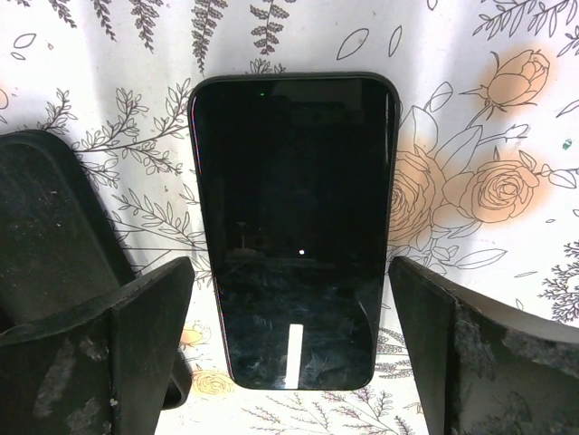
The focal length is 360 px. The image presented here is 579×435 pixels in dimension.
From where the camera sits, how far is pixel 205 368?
19.0cm

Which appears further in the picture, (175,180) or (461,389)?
(175,180)

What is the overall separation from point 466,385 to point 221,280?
98 millimetres

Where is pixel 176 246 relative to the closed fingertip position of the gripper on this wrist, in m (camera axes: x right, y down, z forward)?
(-0.049, -0.009, 0.005)

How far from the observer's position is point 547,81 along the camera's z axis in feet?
0.38

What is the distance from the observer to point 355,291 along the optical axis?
0.488 feet

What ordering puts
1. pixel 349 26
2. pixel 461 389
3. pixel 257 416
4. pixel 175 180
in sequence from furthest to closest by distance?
pixel 257 416 → pixel 175 180 → pixel 349 26 → pixel 461 389

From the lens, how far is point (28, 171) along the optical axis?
0.14 m

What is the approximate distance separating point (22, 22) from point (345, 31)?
106 millimetres

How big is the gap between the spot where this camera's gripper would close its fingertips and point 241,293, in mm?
24

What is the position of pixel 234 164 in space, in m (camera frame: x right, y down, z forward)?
(-0.021, -0.020, 0.128)

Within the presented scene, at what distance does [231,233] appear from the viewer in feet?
0.46

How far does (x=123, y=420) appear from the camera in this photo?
0.09m

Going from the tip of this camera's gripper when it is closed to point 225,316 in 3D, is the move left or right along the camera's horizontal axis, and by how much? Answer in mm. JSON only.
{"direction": "left", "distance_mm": 28}

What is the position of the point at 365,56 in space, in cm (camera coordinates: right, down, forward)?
(2.4, -5.4, 11.5)

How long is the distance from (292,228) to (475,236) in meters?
0.07

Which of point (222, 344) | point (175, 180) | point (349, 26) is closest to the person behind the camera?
point (349, 26)

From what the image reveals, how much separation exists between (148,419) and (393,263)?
0.10 meters

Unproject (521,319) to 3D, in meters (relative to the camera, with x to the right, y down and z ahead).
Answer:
(0.053, 0.023, 0.081)

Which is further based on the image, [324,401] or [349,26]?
[324,401]

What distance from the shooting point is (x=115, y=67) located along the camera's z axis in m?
0.12

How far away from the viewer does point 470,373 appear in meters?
0.08

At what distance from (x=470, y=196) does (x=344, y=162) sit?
0.05m

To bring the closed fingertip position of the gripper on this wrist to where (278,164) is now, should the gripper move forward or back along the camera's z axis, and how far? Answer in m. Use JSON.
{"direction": "back", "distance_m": 0.023}

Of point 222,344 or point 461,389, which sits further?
point 222,344

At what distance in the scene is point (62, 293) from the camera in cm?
16.6

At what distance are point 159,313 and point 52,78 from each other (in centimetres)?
9.0
